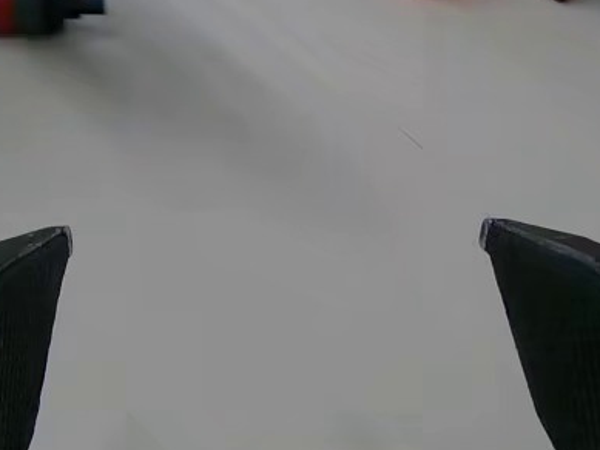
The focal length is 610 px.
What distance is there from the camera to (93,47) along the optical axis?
1.092 feet

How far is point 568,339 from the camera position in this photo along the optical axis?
8.4 centimetres

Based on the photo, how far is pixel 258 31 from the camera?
382 millimetres

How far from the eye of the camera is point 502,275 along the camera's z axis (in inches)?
4.07
